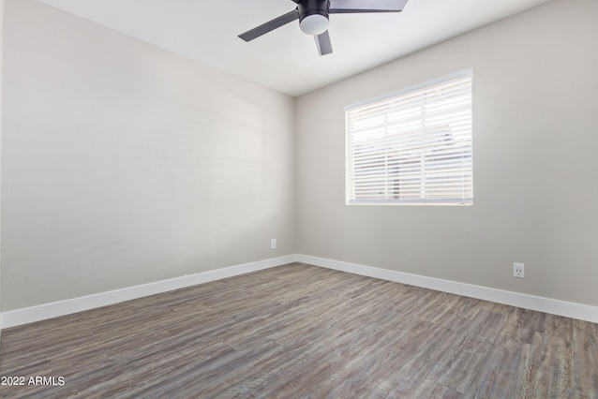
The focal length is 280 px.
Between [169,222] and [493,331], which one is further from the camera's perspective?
[169,222]

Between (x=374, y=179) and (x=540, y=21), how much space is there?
1981mm

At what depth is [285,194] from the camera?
4148 mm

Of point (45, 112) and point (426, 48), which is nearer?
point (45, 112)

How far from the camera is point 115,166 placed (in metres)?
2.54

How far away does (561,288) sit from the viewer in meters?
2.17

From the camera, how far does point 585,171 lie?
6.81 feet

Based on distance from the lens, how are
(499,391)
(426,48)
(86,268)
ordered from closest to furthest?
(499,391) → (86,268) → (426,48)

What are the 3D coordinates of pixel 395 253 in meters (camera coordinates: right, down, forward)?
(1.10, 0.62, 3.16)

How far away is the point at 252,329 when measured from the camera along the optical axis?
6.51 ft

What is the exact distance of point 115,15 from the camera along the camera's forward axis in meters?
2.35

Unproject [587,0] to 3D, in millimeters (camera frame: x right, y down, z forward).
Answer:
(2185, -1510, 2086)

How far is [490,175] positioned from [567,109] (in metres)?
0.70

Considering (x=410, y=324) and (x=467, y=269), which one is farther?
(x=467, y=269)

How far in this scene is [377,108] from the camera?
337 cm

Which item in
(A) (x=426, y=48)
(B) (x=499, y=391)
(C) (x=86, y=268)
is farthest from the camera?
(A) (x=426, y=48)

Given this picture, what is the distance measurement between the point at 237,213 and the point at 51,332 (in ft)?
6.55

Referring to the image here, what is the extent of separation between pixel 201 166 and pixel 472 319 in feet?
9.75

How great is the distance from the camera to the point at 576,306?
6.89ft

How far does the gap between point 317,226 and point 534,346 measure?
104 inches

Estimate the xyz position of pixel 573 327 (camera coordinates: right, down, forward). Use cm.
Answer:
(195, 91, 196)

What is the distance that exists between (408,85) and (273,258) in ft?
9.09

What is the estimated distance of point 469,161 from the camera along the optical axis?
2.64 meters
